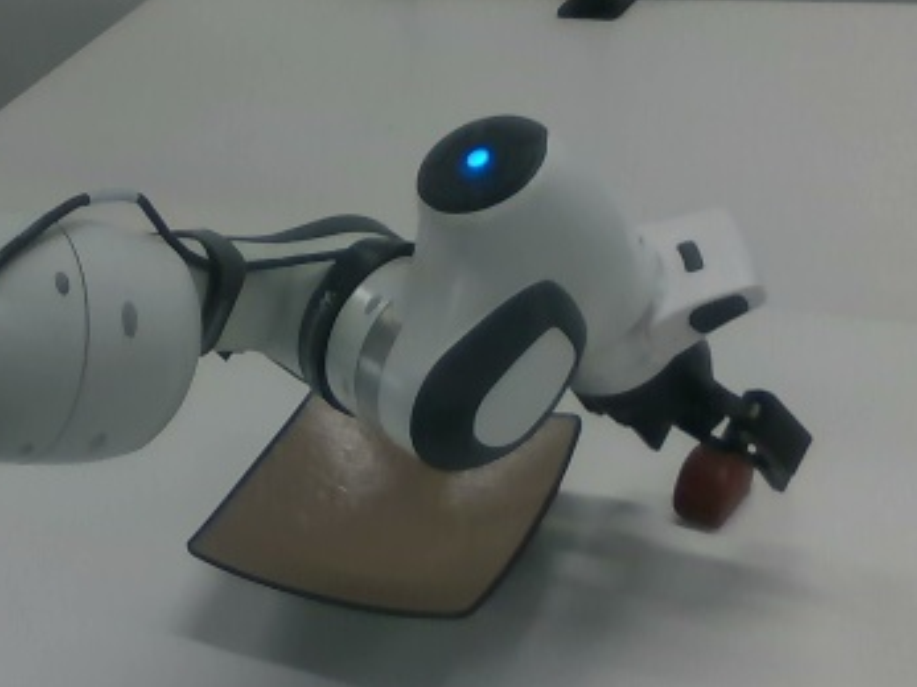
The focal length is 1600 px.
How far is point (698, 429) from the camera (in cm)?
96.6
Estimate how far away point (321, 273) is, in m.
0.869
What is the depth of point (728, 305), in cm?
87.2
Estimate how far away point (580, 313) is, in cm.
83.5
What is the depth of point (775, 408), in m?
0.933
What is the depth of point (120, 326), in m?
0.653
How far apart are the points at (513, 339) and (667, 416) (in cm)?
18.0
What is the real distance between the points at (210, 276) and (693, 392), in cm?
30.4
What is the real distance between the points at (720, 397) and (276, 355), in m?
0.272
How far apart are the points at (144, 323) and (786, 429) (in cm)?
45.8
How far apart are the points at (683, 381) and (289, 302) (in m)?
0.236
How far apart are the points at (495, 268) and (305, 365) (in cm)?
13.3
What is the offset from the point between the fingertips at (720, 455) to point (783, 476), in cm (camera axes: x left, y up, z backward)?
-2.4, -0.9, 5.4
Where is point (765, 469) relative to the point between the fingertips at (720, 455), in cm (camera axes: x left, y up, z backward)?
-0.8, -0.3, 6.8
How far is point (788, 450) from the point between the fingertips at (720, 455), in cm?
8.8
